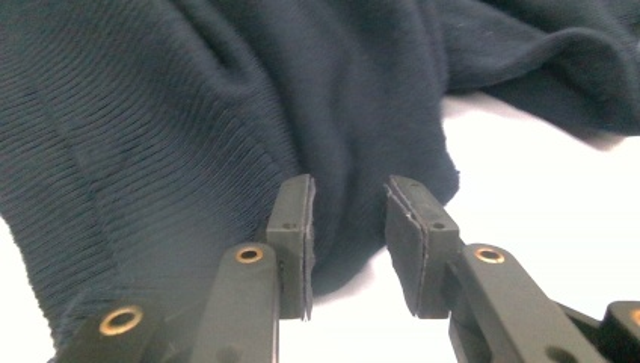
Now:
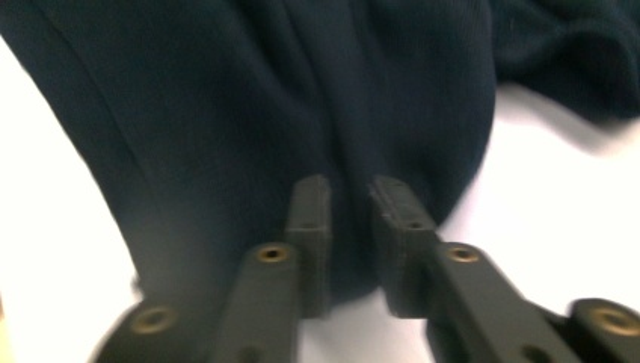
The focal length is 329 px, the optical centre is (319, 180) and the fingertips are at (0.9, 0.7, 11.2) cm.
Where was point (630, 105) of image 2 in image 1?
[631, 120]
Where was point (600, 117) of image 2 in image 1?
[589, 132]
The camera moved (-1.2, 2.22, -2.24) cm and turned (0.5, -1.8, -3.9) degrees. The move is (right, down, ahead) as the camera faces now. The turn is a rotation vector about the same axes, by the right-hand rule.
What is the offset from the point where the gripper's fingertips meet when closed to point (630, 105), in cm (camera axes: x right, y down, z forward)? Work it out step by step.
In image 1: (631, 120)
Lens distortion: small
Without the rotation = (631, 120) rotated by (-0.5, 1.8, 3.9) degrees = (654, 143)
Disparity in y = 143 - 105 = 38 px
Pixels from centre = 143 - 180 = -37 px
Depth = (focal length * move down - pixels from centre * move ahead) / disparity = (329 * 2.22 - (-37) * (-2.24)) / 38 = (730.38 - 82.88) / 38 = 647.5 / 38 = 17.0 cm
Right of the camera = (x - centre x) * depth / focal length = (630 - 319) * 17.0 / 329 = 16.1 cm
Down from the camera = (y - centre y) * depth / focal length = (105 - 180) * 17.0 / 329 = -3.9 cm
From the fingertips = (right, down, depth) - fingertips = (16.1, -3.9, 17.0) - (0.9, 0.7, 11.2) = (15.2, -4.6, 5.8) cm
Between the fingers? no
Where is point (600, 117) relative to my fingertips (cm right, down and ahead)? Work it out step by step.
In image 1: (589, 132)
Lens distortion: small
Without the rotation = (589, 132) rotated by (-0.5, 1.8, 3.9) degrees = (609, 153)
Disparity in y = 153 - 117 = 36 px
Pixels from centre = 153 - 180 = -27 px
Depth = (focal length * move down - pixels from centre * move ahead) / disparity = (329 * 2.22 - (-27) * (-2.24)) / 36 = (730.38 - 60.48) / 36 = 669.9 / 36 = 18.6 cm
Right of the camera = (x - centre x) * depth / focal length = (600 - 319) * 18.6 / 329 = 15.9 cm
Down from the camera = (y - centre y) * depth / focal length = (117 - 180) * 18.6 / 329 = -3.6 cm
From the fingertips = (right, down, depth) - fingertips = (15.9, -3.6, 18.6) - (0.9, 0.7, 11.2) = (15.0, -4.3, 7.4) cm
Between the fingers? no
